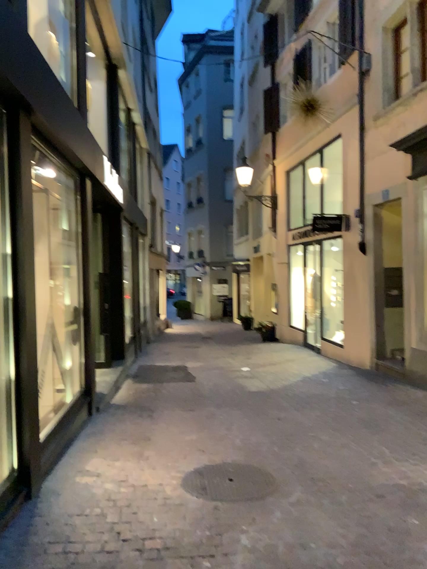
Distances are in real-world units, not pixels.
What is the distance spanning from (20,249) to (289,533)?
2316 mm

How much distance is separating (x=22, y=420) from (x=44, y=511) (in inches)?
22.1

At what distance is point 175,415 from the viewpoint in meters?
4.91

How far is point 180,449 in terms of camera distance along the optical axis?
4.04 m

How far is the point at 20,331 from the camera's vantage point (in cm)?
300

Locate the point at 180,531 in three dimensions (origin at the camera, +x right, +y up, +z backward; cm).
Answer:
(-18, -141, -264)

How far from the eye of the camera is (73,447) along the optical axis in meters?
3.99

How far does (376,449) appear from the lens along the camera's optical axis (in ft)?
13.0

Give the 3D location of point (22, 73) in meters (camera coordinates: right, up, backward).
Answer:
(-1.08, 1.17, -2.69)

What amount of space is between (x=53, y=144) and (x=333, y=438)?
11.4 ft

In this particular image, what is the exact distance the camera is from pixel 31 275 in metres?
3.06

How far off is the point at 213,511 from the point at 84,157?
2.92 meters

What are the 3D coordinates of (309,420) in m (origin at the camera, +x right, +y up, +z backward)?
(0.96, -1.41, -4.71)

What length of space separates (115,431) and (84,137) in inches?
104

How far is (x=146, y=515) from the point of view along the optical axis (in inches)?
111

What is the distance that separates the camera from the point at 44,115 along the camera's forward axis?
10.7 feet

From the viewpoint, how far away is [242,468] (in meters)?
3.48
